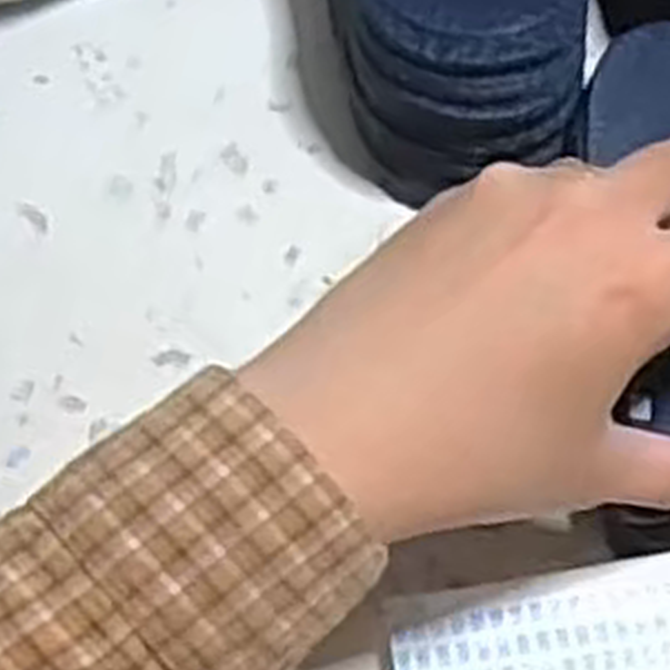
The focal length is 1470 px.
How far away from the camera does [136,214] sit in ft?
1.437

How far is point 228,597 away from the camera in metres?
0.286

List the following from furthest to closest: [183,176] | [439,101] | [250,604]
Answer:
[183,176] > [439,101] > [250,604]

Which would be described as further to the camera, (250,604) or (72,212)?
(72,212)

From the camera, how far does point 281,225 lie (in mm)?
437

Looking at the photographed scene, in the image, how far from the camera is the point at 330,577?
0.966ft

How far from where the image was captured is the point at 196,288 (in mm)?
425

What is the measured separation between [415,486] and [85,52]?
23.2 centimetres

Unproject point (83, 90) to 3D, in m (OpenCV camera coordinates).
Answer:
(-0.079, -0.077, 0.464)

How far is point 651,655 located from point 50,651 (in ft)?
0.496

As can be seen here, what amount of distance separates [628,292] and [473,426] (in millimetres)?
43

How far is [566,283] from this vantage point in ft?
0.994

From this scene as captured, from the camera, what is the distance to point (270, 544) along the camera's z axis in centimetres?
28.6

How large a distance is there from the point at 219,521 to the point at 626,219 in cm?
10.7

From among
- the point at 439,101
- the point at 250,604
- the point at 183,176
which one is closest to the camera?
the point at 250,604

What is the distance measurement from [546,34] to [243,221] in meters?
0.106

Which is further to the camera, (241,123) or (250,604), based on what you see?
(241,123)

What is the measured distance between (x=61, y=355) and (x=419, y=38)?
0.132m

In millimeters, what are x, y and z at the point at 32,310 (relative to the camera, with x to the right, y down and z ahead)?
(-85, -7, 419)

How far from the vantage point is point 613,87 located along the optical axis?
1.359 ft

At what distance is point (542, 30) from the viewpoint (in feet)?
1.312

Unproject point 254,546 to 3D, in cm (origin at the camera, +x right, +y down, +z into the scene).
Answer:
(-1.5, 4.0, 28.6)
